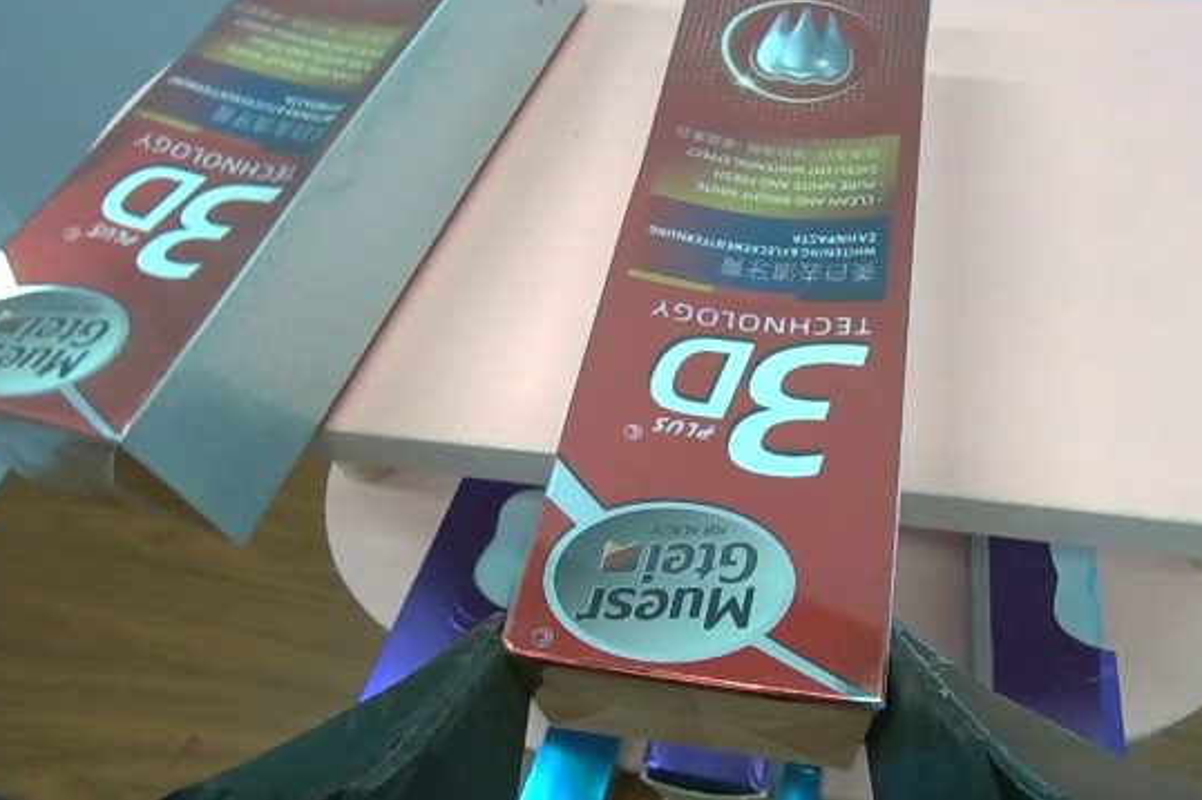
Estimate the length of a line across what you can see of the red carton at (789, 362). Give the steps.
Physical size ≈ 5.4 cm
Edges: (588, 345), (904, 373)
Size in the image = √((904 − 588)² + (373 − 345)²) = 317 px
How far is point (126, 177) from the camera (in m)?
0.180
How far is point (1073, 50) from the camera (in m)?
0.246
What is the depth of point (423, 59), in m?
0.199
